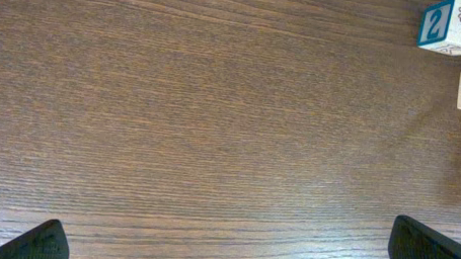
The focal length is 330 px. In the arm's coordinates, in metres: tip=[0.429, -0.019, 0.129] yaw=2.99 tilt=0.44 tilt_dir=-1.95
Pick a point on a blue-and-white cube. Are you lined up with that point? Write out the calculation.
Blue-and-white cube: at (456, 19)
Where the gripper would land: (208, 161)
Offset right in the picture ≈ 0.162 m
Offset up in the picture ≈ 0.099 m
Picture right, in the arm's axes = (cos(yaw), sin(yaw)) = (cos(2.99), sin(2.99)) = (-0.989, 0.151)
Picture up, in the arm's axes = (-sin(yaw), cos(yaw)) = (-0.151, -0.989)
Move = offset right × picture right + offset up × picture up = 0.162 × (-0.989, 0.151) + 0.099 × (-0.151, -0.989) = (-0.175, -0.073) m
Target = tip + move = (0.429, -0.019) + (-0.175, -0.073) = (0.254, -0.092) m
Length of the move = √((-0.175)² + (-0.073)²) = 0.190 m
Lined up (within 0.02 m)? 0.190 ≥ 0.02, so no
